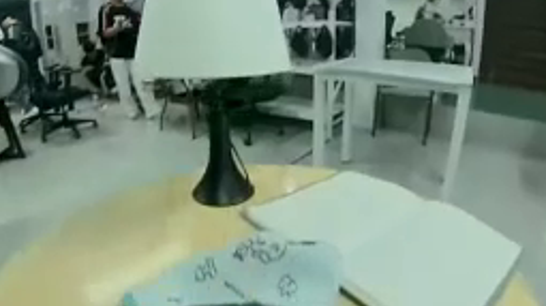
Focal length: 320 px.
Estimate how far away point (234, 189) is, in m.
0.476
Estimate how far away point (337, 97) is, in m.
2.982
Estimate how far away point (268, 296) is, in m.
0.252
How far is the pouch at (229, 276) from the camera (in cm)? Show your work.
Real span ~ 16.1 cm
Edge pixels: (158, 279), (340, 273)
Span in the image = sqrt((340 - 158)**2 + (279 - 273)**2) = 182 px
Distance = focal length * real span / span in the image = 320 * 16.1 / 182 = 28.3 cm
